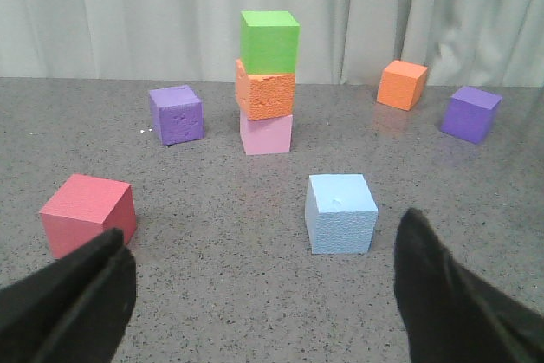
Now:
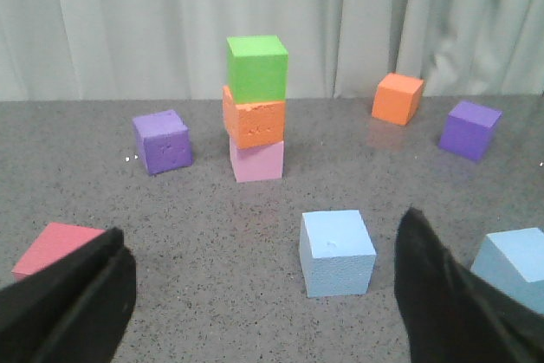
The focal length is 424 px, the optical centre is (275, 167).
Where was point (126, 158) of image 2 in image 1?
[141, 131]
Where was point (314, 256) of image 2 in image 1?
[319, 210]
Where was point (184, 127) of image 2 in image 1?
[198, 100]
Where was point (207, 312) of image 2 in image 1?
[218, 263]
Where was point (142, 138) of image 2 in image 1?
[158, 108]
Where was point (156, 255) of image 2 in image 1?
[170, 213]
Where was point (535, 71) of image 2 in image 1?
[537, 64]
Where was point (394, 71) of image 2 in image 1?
[400, 58]
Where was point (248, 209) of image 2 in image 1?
[256, 178]
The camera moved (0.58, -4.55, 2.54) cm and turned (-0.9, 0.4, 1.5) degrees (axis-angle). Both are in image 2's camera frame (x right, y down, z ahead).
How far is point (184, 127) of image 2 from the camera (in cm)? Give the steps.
In image 1: (198, 100)
Lens distortion: small
Corrected for the turn = (198, 100) rotated by (0.9, -0.4, -1.5) degrees = (193, 95)
Shift in y = 95 - 127 = -32 px
Pixels from centre = 95 - 167 = -72 px
Depth = (focal length × move down - pixels from centre × move ahead) / shift = (424 × (-4.55) - (-72) × 2.54) / (-32) = (-1929.2 - (-182.88)) / (-32) = -1746.32 / (-32) = 54.6 cm
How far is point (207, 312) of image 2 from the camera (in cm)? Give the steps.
In image 1: (218, 263)
Lens distortion: small
Corrected for the turn = (218, 263) rotated by (0.9, -0.4, -1.5) degrees = (218, 258)
Shift in y = 258 - 312 = -54 px
Pixels from centre = 258 - 167 = 91 px
Depth = (focal length × move down - pixels from centre × move ahead) / shift = (424 × (-4.55) - 91 × 2.54) / (-54) = (-1929.2 - 231.14) / (-54) = -2160.34 / (-54) = 40.0 cm
